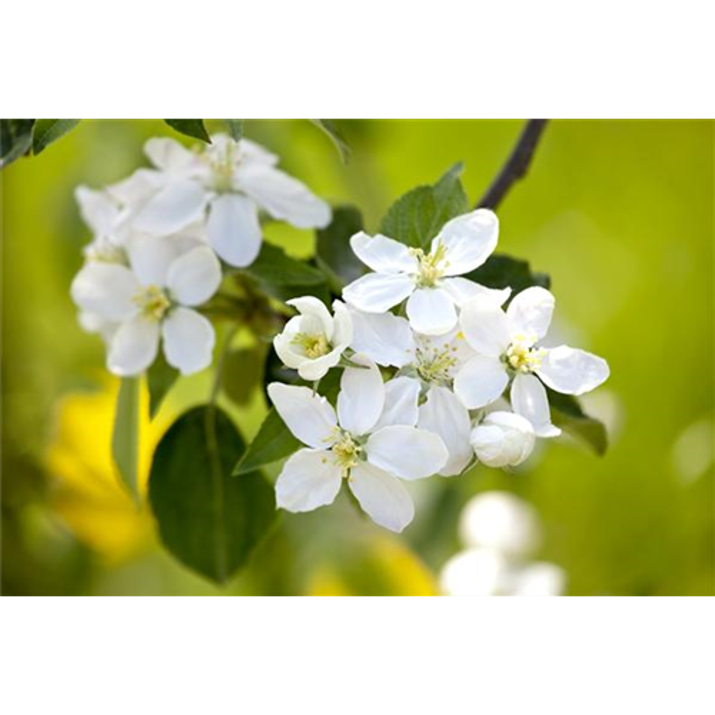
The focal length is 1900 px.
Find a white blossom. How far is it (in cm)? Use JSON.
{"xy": [226, 195], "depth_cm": 45.7}
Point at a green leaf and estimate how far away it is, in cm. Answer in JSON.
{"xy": [208, 495], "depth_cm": 47.9}
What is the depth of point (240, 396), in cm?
51.0
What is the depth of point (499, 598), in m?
0.604
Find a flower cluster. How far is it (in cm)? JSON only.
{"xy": [421, 375], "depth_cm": 39.3}
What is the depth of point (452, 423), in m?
0.389
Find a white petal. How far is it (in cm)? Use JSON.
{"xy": [283, 196], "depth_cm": 46.5}
